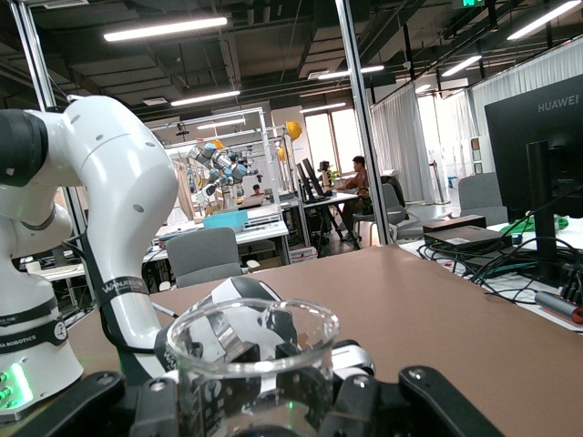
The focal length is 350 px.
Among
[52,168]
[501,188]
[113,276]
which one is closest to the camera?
[113,276]

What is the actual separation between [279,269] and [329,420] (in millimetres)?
1301

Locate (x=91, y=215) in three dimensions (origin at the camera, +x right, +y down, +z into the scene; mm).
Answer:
(-239, -5, 415)

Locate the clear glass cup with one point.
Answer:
[254,360]

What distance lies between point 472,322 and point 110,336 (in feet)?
2.111

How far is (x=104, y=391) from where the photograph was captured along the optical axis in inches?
4.12

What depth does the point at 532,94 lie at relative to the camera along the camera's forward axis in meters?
0.861

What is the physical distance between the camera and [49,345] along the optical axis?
71.1cm

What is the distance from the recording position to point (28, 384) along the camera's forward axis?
67.6cm

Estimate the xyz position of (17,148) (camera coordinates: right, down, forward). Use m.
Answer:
(-0.356, -0.092, 0.451)

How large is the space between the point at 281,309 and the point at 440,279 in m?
0.903

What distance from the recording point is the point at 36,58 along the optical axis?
1259mm

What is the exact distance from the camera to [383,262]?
120.3 cm

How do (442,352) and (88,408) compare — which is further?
(442,352)

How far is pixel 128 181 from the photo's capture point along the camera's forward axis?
413 mm

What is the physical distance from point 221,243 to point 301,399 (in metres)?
2.250

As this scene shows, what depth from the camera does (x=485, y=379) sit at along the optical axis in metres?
0.521

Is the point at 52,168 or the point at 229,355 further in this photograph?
the point at 52,168
